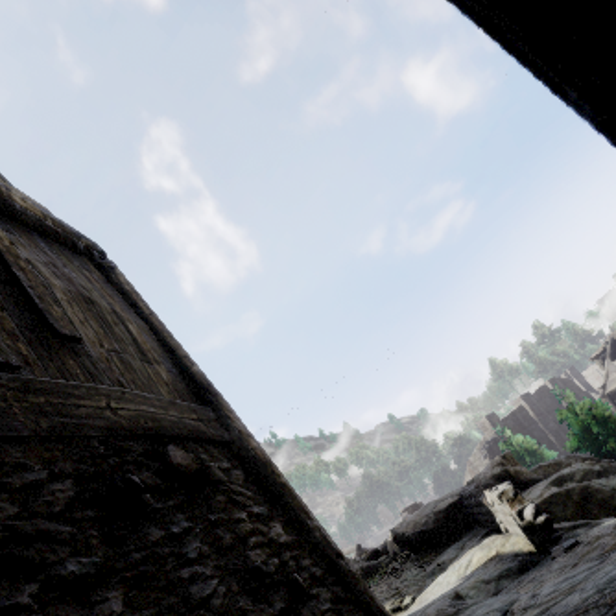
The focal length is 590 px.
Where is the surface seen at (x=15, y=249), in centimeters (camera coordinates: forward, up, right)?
(431, 39, -212)

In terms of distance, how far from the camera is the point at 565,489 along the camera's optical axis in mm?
11127

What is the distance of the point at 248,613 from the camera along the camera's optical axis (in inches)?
133

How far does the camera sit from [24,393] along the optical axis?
10.2ft

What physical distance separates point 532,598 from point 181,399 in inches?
133

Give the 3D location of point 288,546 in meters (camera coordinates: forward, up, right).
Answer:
(4.66, -2.00, -0.17)

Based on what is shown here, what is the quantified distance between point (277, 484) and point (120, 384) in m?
1.85

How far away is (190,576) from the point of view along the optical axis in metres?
3.21

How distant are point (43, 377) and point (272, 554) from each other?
2124 mm

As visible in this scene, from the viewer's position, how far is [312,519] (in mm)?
5336

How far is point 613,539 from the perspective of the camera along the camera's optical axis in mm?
4704

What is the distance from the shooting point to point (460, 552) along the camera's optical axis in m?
10.5

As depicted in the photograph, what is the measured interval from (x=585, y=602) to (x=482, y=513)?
7.24 metres

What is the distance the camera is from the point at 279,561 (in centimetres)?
429

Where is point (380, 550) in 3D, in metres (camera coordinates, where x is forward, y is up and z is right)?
(16.94, -7.34, 2.17)

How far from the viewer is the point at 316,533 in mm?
5195
